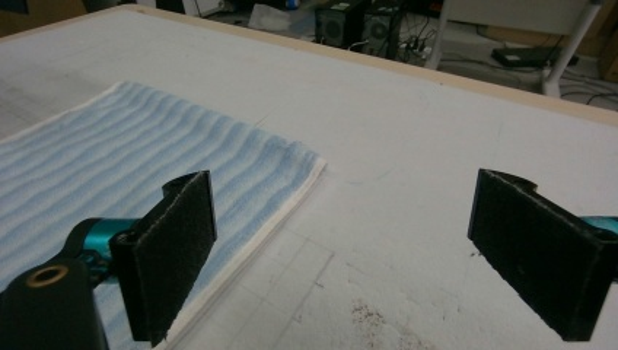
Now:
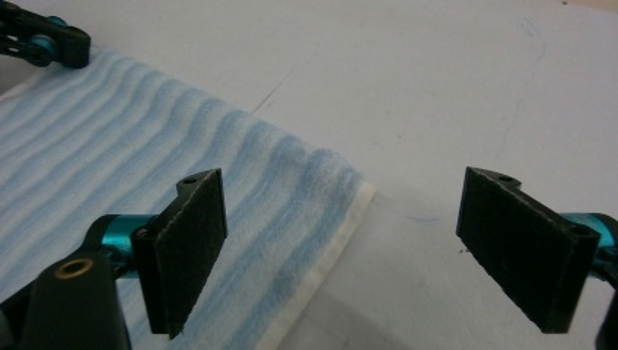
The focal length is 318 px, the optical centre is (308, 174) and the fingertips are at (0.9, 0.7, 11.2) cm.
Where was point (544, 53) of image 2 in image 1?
[428, 107]
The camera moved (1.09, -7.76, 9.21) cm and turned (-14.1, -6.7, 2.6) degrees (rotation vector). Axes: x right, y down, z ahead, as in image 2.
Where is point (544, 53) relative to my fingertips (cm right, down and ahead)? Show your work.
Same point in image 1: (428, 107)
Lens distortion: small
With the camera's turn undone = (428, 107) rotated by (14.1, 6.7, -2.6) degrees = (481, 5)
Shift in x = 481 − 544 = -63 px
Pixels from centre = 481 − 308 = 173 px
Depth = (focal length × move right − pixels from centre × move ahead) ÷ shift = (318 × 1.09 − 173 × 9.21) ÷ (-63) = (346.62 − 1593.33) ÷ (-63) = -1246.71 ÷ (-63) = 19.8 cm
Right of the camera ≈ 14.9 cm
Down from the camera ≈ -7.6 cm
From the fingertips = (right, down, depth) − fingertips = (14.9, -7.6, 19.8) − (0.9, 0.7, 11.2) = (14.0, -8.3, 8.6) cm
Is that point where the fingertips would close? no
